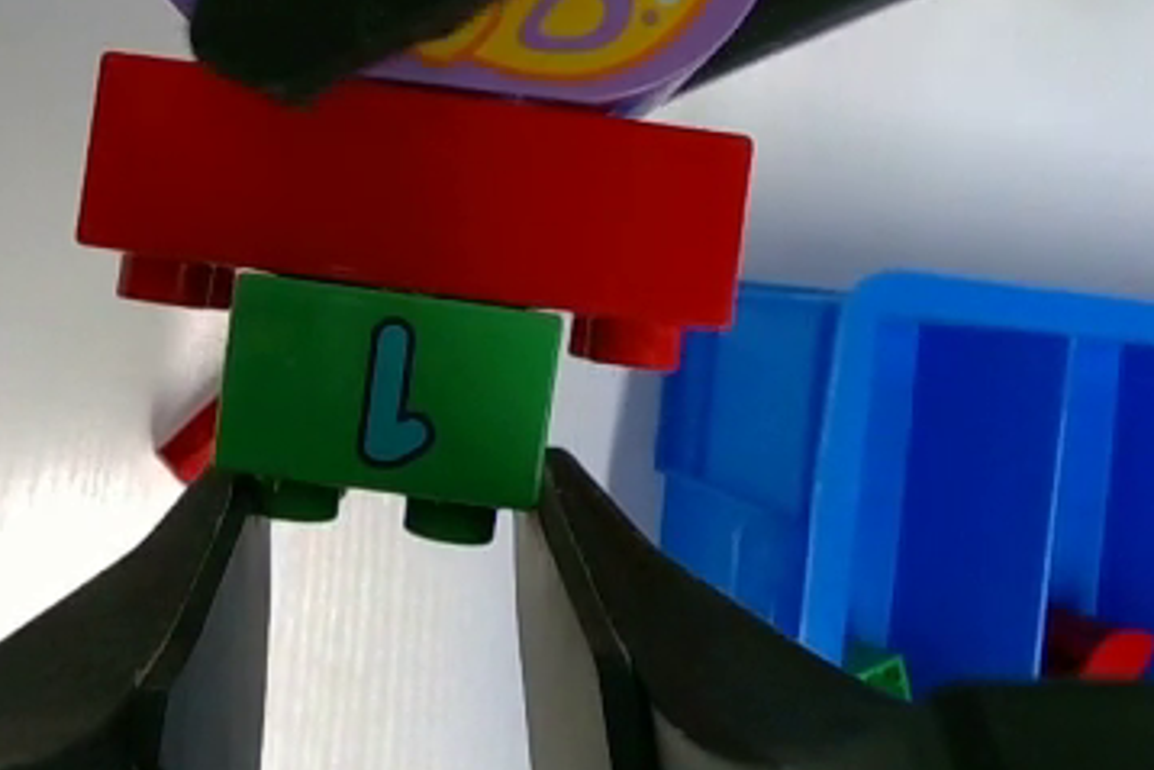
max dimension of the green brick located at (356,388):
0.03m
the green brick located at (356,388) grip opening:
0.02m
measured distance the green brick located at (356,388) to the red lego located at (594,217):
0.03m
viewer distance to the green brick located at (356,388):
0.12m
